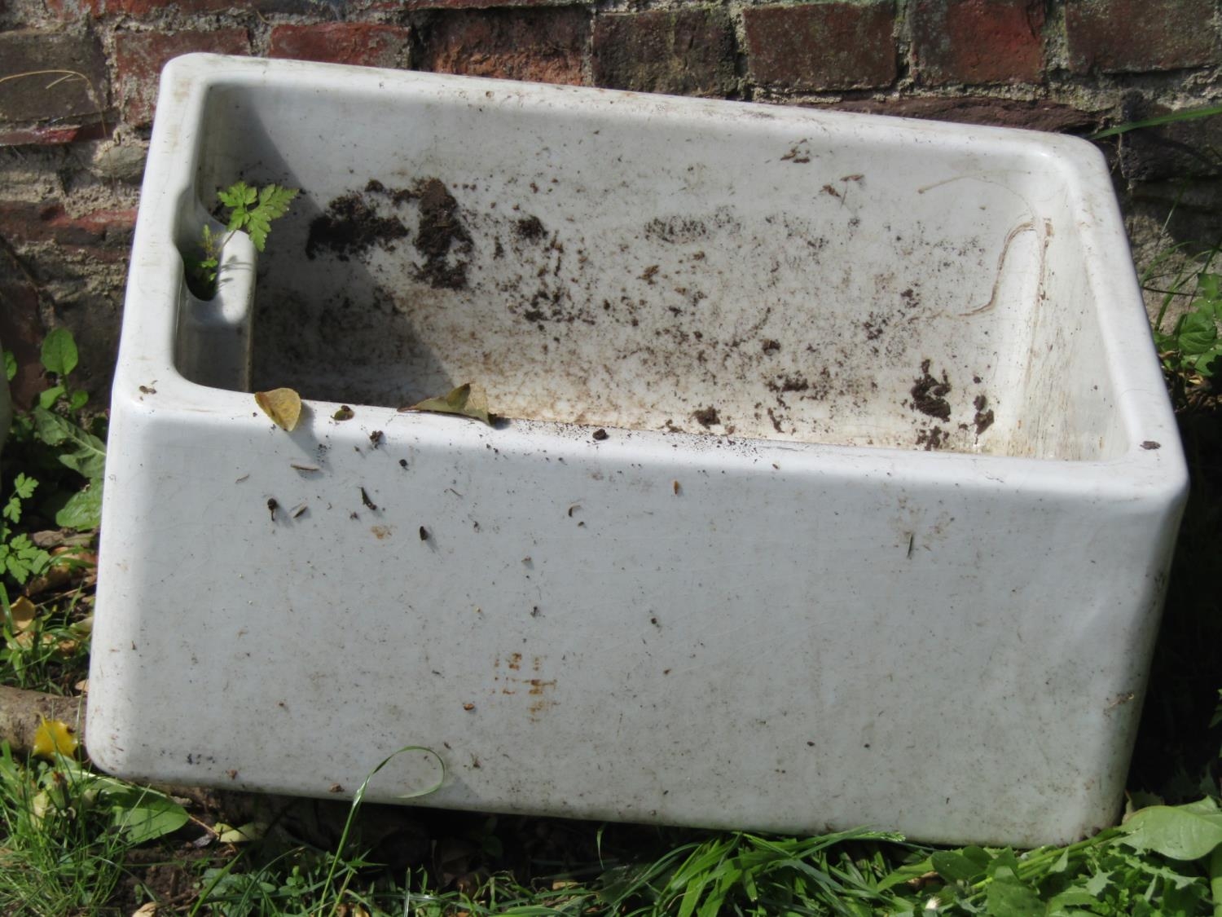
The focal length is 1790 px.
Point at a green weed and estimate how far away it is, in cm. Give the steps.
Location: (237, 218)
Edge pixels: (187, 286), (276, 185)
Size in the image = sqrt((276 - 187)^2 + (286 - 185)^2) = 135 px
Physical size ≈ 8.2 cm
Distance from the camera = focal length * physical size / size in the image = 1790 * 8.2 / 135 = 108.7 cm
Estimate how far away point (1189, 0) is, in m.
1.247
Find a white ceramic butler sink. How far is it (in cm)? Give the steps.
Location: (660, 460)
Edge pixels: (117, 416), (1173, 511)
Size in the image = sqrt((1173 - 117)^2 + (511 - 416)^2) = 1060 px
Physical size ≈ 57.2 cm
Distance from the camera = focal length * physical size / size in the image = 1790 * 57.2 / 1060 = 96.6 cm
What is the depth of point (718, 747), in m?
0.964
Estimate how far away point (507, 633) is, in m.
0.939
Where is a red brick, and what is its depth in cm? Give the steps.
Location: (508, 44)
Edge pixels: (424, 44), (584, 44)
Size in the image = 584 - 424 = 160 px
Physical size ≈ 11.2 cm
Distance from the camera = focal length * physical size / size in the image = 1790 * 11.2 / 160 = 125.3 cm
